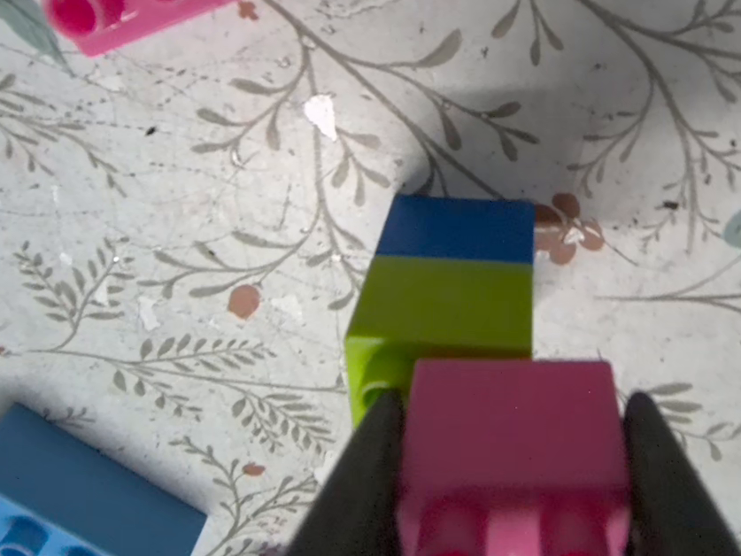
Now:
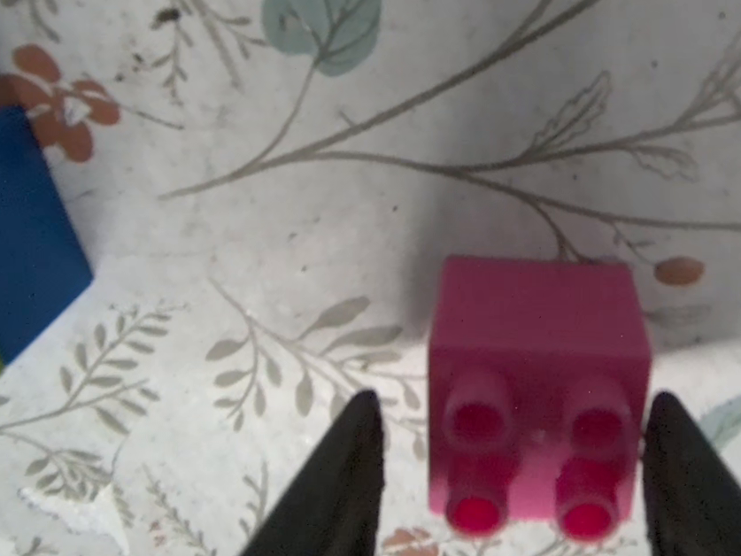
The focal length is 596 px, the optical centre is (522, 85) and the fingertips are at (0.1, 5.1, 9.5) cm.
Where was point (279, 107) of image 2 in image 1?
[705, 271]
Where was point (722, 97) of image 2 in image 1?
out of view
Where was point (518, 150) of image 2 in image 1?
out of view
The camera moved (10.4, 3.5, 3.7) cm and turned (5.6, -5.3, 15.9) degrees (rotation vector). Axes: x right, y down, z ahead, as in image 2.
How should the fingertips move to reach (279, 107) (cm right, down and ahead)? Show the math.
In image 1: (705, 271)
Lens distortion: small
Corrected for the turn = (705, 271) rotated by (-5.6, 5.3, -15.9) degrees = (830, 275)
Disparity in x = 830 - 279 = 551 px
Pixels from centre = 830 - 522 = 308 px
Depth = (focal length * move right - pixels from centre * move ahead) / disparity = (596 * 10.4 - 308 * 3.7) / 551 = (6198.4 - 1139.6) / 551 = 5058.8 / 551 = 9.2 cm
Right of the camera = (x - centre x) * depth / focal length = (279 - 522) * 9.2 / 596 = -3.8 cm
Down from the camera = (y - centre y) * depth / focal length = (107 - 85) * 9.2 / 596 = 0.3 cm
Offset = (right, down, depth) - fingertips = (-3.8, 0.3, 9.2) - (0.1, 5.1, 9.5) = (-3.9, -4.8, -0.3) cm
Between the fingers? no
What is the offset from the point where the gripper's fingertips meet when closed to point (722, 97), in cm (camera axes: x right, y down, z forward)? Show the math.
In image 1: out of view, so can't triangulate
Estimated depth ≈ 9.1 cm
Right of the camera = (x - centre x) * depth / focal length = (722 - 522) * 9.1 / 596 = 3.1 cm
Down from the camera = (y - centre y) * depth / focal length = (97 - 85) * 9.1 / 596 = 0.2 cm
Offset = (right, down, depth) - fingertips = (3.1, 0.2, 9.1) - (0.1, 5.1, 9.5) = (3.0, -4.9, -0.4) cm
Between the fingers? no
